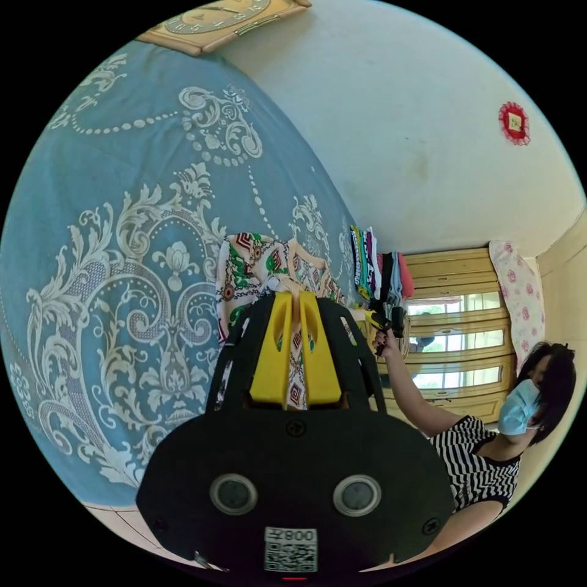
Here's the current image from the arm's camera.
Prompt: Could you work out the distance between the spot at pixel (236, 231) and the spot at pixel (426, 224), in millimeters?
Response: 1745 mm

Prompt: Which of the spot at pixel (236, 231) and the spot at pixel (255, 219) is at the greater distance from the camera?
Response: the spot at pixel (255, 219)

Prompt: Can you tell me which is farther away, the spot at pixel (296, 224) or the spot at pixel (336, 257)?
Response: the spot at pixel (336, 257)

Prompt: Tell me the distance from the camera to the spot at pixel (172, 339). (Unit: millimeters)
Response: 208 mm

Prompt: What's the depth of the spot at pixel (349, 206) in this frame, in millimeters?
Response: 1179 mm

